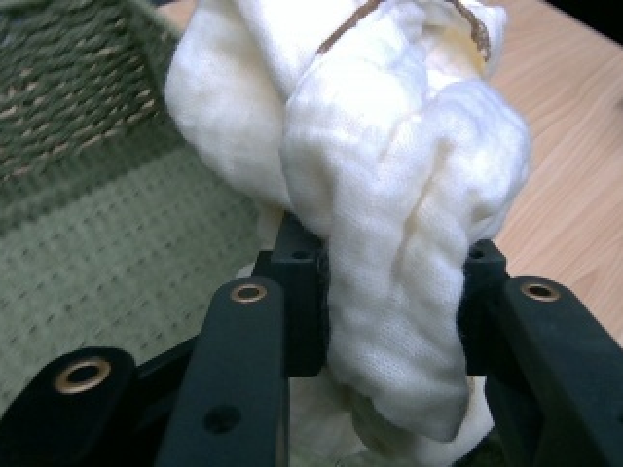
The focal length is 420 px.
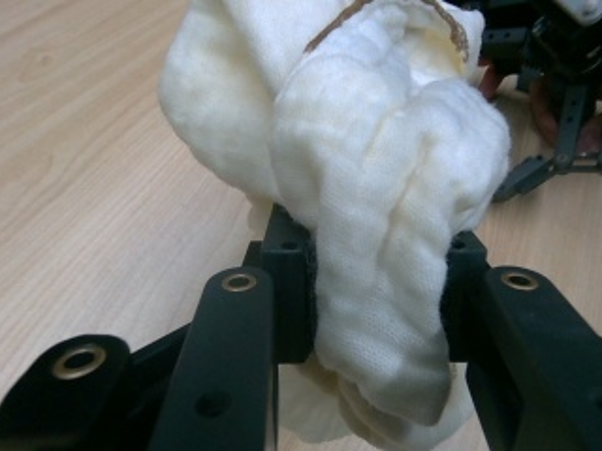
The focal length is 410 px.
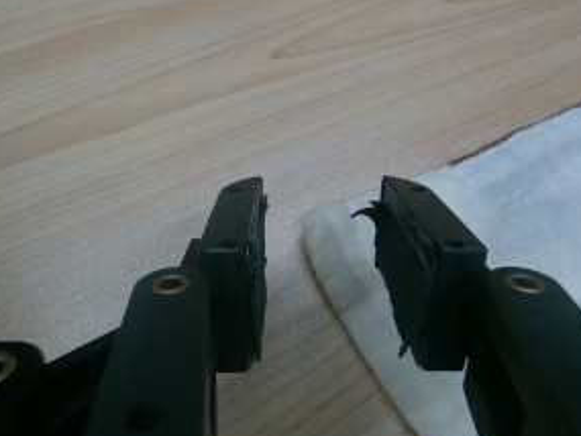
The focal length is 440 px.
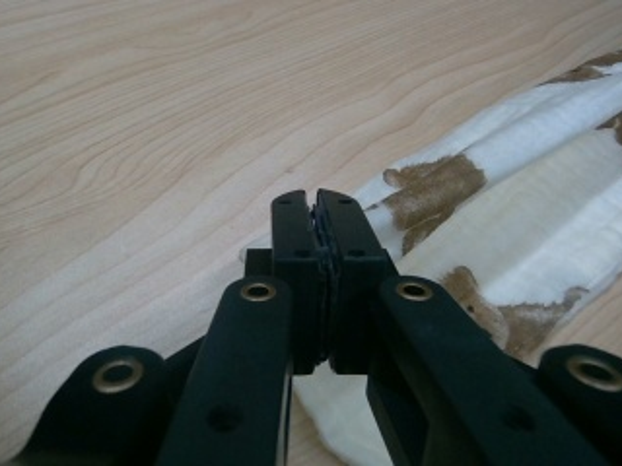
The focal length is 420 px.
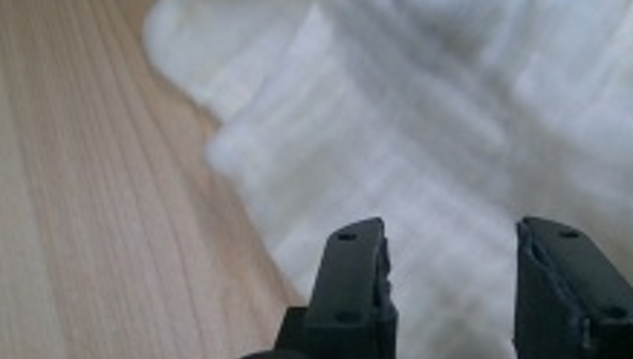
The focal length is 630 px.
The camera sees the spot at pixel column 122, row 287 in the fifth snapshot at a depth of 13.8 cm.
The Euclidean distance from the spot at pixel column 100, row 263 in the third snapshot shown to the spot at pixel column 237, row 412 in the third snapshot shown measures 5.4 cm.
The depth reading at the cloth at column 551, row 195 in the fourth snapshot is 20.7 cm.
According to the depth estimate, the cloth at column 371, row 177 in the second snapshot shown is 7.5 cm from the camera.
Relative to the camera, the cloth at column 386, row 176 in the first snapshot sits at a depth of 7.7 cm.
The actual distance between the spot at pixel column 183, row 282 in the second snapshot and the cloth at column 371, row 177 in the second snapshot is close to 16.0 cm.
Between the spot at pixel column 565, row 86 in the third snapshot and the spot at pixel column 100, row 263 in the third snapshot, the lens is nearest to the spot at pixel column 100, row 263 in the third snapshot.
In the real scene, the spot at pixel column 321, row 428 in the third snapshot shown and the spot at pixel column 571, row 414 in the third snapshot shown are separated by 6.6 cm, point to point.
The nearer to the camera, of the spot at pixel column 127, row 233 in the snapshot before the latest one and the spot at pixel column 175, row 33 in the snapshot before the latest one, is the spot at pixel column 127, row 233 in the snapshot before the latest one.
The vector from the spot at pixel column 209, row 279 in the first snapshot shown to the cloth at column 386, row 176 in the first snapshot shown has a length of 22.6 cm.
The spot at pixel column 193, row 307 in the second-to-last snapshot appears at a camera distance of 15.4 cm.
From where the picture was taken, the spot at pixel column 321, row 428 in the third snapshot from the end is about 10.4 cm away.
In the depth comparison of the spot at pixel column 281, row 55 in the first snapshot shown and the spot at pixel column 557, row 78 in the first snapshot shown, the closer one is the spot at pixel column 281, row 55 in the first snapshot shown.
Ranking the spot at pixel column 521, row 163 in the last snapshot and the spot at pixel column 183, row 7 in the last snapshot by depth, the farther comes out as the spot at pixel column 183, row 7 in the last snapshot.
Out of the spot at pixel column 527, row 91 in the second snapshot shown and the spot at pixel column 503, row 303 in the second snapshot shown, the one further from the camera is the spot at pixel column 527, row 91 in the second snapshot shown.
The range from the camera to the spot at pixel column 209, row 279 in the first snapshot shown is 28.4 cm.
